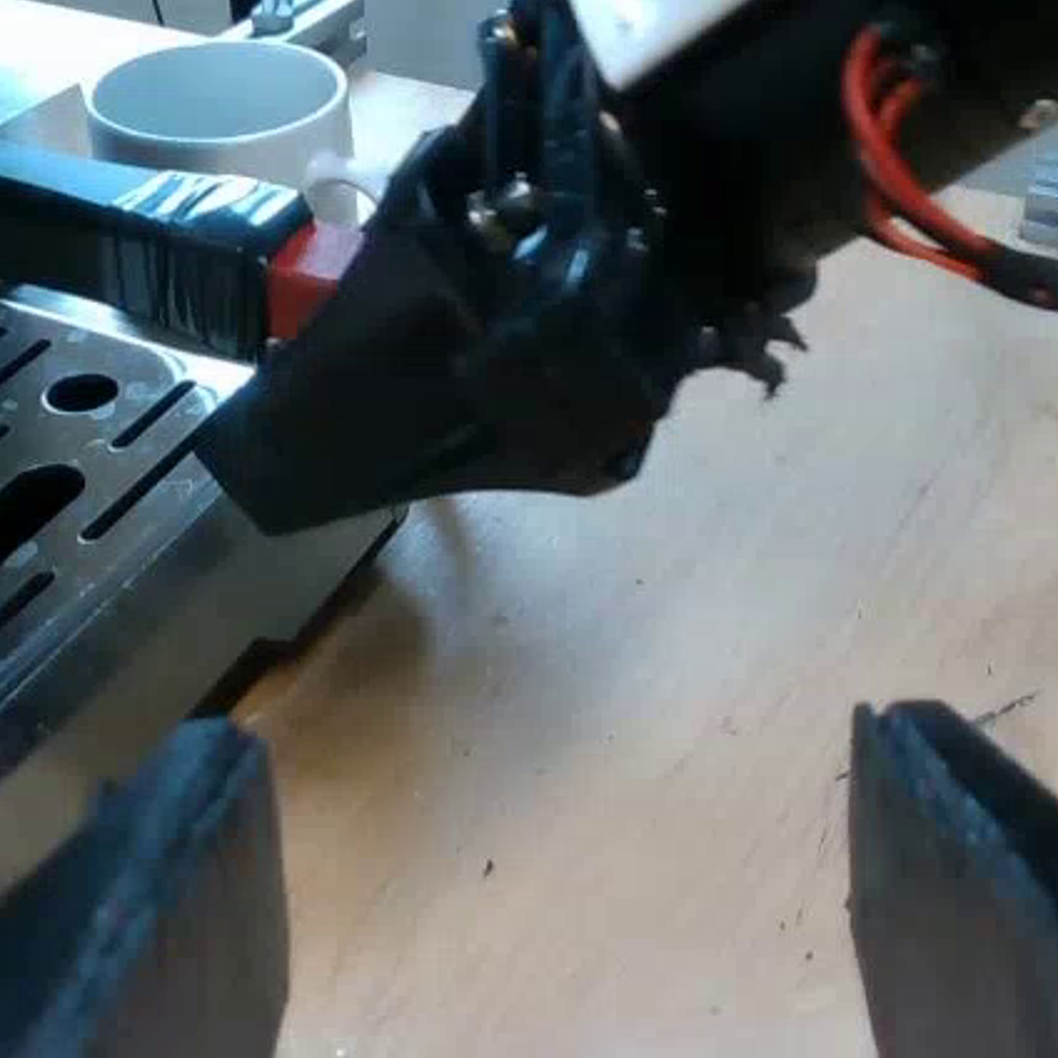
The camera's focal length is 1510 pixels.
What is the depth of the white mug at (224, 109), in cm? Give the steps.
Real size: about 8.2 cm
Edges: (105, 76), (350, 144)
Size in pixels = sqrt((350 - 105)^2 + (144 - 76)^2) = 254 px
Depth = focal length * real size / size in pixels = 1510 * 8.2 / 254 = 48.7 cm
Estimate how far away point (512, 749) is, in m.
0.377
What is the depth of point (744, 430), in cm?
48.9
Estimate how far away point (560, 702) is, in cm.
39.0
